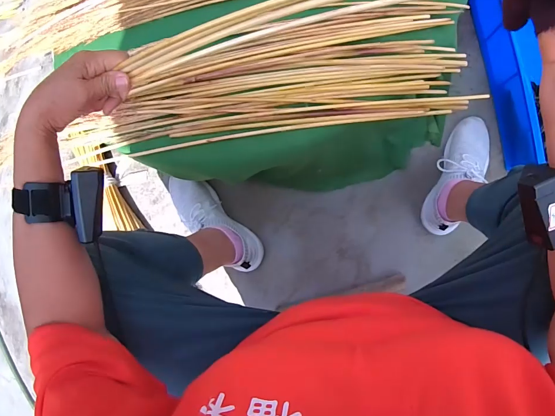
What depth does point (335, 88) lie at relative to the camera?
52.4 centimetres

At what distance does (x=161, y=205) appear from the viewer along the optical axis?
2.646ft

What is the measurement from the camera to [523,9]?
0.211m

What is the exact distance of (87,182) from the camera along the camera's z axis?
0.308m

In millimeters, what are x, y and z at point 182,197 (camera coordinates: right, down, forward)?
(-201, -18, 744)

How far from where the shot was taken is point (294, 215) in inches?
30.16

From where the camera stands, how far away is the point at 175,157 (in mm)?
585

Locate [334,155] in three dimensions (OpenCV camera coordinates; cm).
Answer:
(9.9, -9.2, 62.5)

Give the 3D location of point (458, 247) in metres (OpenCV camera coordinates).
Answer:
(0.377, 0.091, 0.696)

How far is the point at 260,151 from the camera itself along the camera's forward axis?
1.865 feet

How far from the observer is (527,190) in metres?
0.205

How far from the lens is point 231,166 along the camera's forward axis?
594 mm
